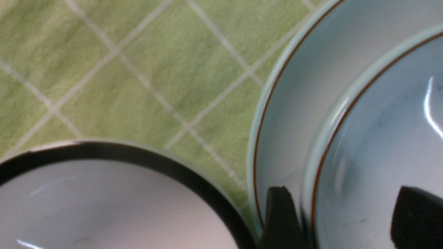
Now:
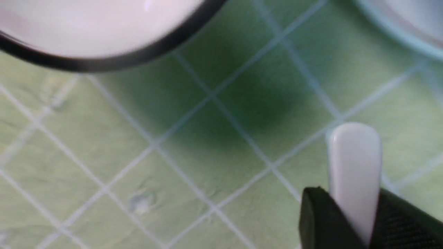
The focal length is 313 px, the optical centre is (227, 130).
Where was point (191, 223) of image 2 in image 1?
out of view
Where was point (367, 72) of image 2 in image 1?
out of view
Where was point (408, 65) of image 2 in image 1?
out of view
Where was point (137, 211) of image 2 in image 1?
out of view
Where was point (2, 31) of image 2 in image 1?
out of view
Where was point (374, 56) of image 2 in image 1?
out of view
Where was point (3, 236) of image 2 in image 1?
out of view
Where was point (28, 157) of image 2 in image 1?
out of view
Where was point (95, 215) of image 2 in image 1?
out of view
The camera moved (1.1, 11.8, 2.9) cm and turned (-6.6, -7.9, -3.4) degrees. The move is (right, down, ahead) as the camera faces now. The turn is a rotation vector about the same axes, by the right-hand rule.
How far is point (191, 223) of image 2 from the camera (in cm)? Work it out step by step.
Match in image 1: out of view, so can't triangulate
Depth by eye ≈ 18.0 cm
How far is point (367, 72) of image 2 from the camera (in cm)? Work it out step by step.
Match in image 1: out of view, so can't triangulate
Depth by eye ≈ 14.1 cm
